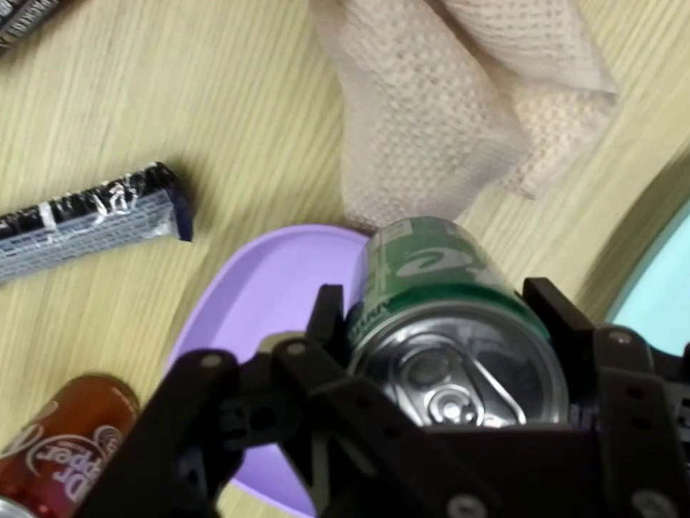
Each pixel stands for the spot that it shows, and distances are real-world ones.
> How far apart, point to point, are the spot at column 52, row 470 and the spot at column 69, row 488?
1.3 cm.
> Along the viewing direction, how far away is the spot at column 325, row 347?
A) 13.0 cm
B) 20.9 cm
A) 13.0 cm
> Which sits further from the lens, the spot at column 622, row 357 or the dark blue bar at column 73, row 226?
A) the spot at column 622, row 357
B) the dark blue bar at column 73, row 226
B) the dark blue bar at column 73, row 226
> Determine whether the spot at column 52, row 470 is positioned at a distance of less than 59 cm from the camera.
A) Yes
B) No
A) Yes
